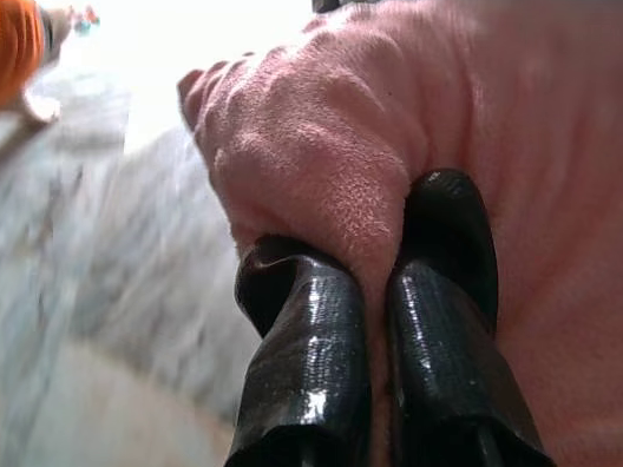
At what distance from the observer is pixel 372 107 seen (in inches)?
3.81

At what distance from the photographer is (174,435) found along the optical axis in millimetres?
615

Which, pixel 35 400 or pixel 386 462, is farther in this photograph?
pixel 35 400

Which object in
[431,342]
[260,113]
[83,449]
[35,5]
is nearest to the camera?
[431,342]

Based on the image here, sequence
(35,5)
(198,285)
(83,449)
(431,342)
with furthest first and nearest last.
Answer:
(35,5) > (198,285) > (83,449) > (431,342)

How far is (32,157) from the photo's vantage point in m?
1.123

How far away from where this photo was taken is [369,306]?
72mm

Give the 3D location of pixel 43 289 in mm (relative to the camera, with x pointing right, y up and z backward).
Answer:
(-458, -96, -835)

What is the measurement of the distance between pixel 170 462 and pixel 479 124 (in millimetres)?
610

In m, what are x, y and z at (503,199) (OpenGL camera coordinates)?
(0.041, 0.007, -0.100)

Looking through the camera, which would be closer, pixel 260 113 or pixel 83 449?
pixel 260 113

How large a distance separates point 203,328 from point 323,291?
0.698m

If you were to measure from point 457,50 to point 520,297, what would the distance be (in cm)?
6.2

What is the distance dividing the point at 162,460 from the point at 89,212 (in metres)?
0.545

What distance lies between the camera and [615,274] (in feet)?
0.291

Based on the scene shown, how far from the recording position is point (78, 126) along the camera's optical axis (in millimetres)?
1205

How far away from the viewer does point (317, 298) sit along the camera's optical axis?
0.067 m

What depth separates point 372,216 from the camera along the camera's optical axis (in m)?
0.080

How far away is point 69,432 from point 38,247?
15.93 inches

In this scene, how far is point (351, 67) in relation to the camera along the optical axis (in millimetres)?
105

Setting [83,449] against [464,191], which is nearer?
[464,191]

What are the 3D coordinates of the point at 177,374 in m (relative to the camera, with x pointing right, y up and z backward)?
(-0.187, -0.198, -0.680)
